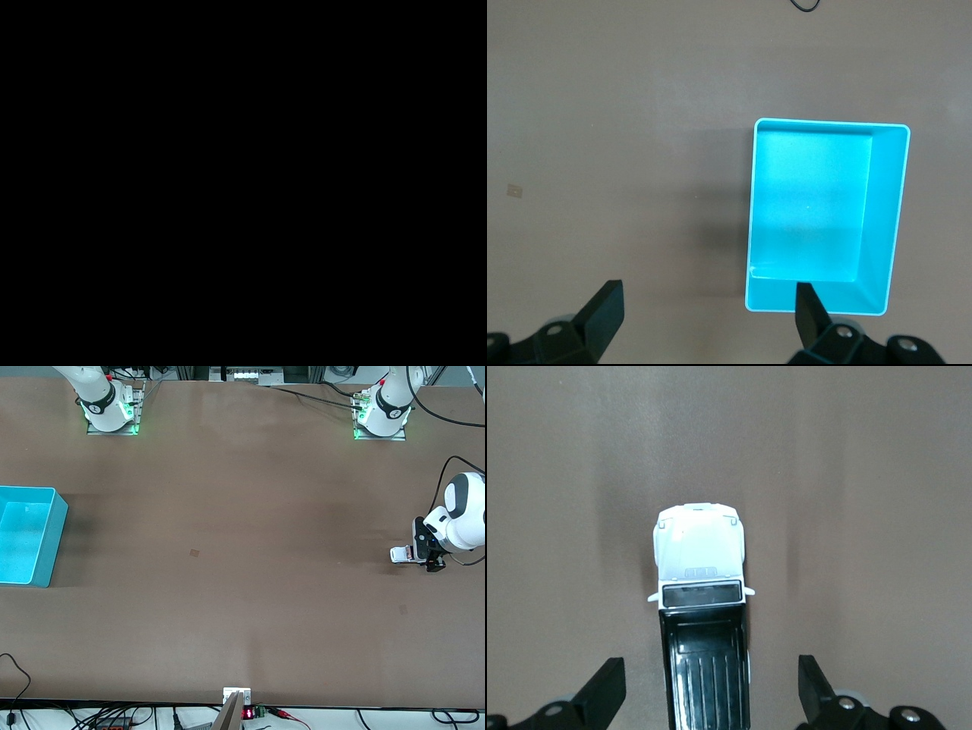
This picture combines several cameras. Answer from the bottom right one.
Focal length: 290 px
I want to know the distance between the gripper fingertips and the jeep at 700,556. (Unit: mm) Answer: 60 mm
